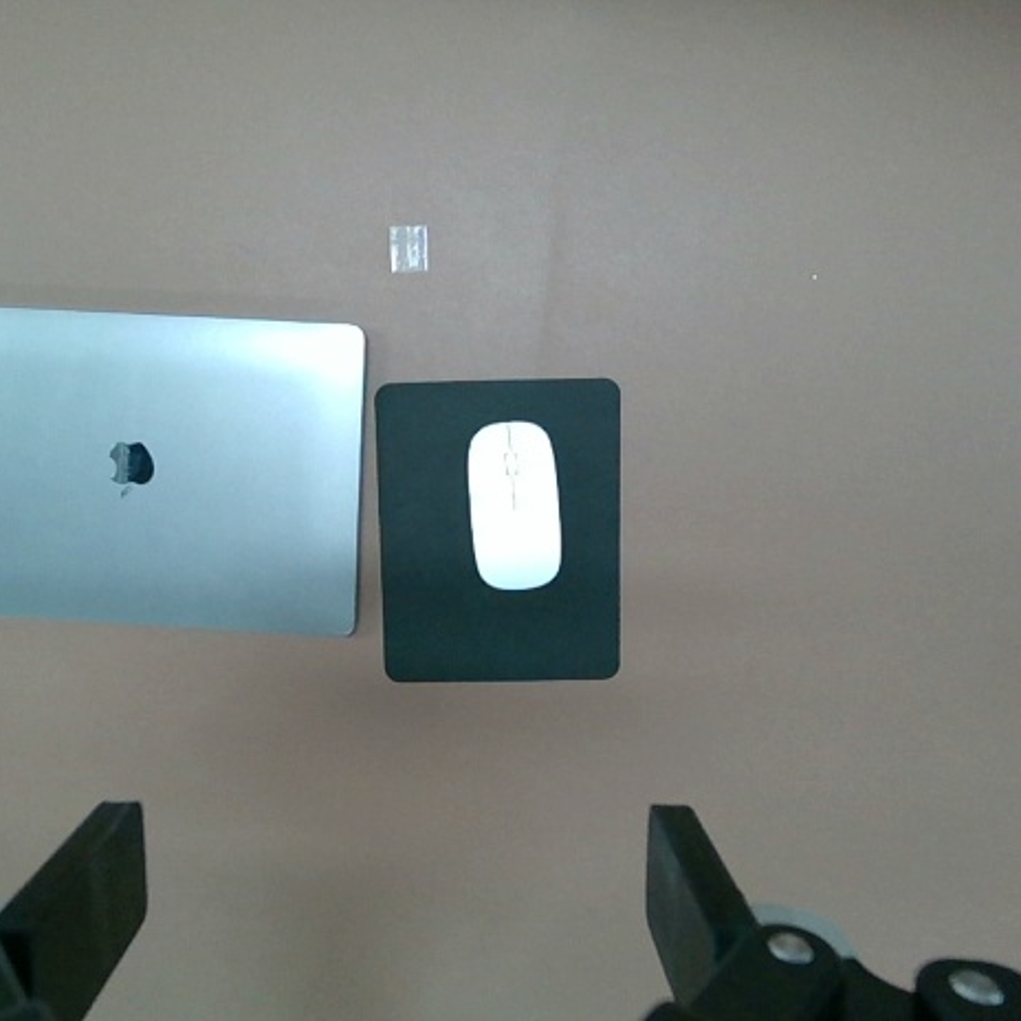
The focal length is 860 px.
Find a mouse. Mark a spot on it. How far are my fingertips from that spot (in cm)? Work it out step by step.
Where the fingertips would meet: at (397, 824), depth ≈ 16.4 cm
Mouse: at (516, 516), depth ≈ 57.7 cm
Ahead = object depth - fingertip depth = 57.7 - 16.4 = 41.3 cm
Right of the fingertips ≈ 5.4 cm
Down from the fingertips ≈ -5.3 cm
Total distance = √(ahead² + right² + down²) = √(41.3² + 5.4² + (-5.3)²) = 42.0 cm
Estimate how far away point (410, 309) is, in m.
0.563
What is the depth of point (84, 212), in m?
0.560
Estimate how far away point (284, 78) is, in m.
0.545
